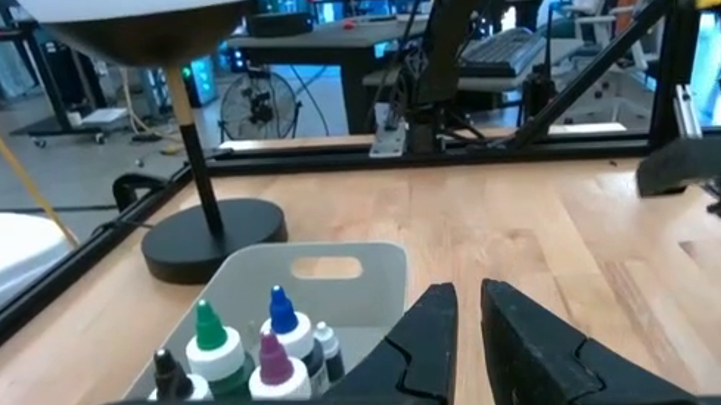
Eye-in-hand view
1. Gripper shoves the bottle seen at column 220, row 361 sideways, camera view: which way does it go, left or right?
left
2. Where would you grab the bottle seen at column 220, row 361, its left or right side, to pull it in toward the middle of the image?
right
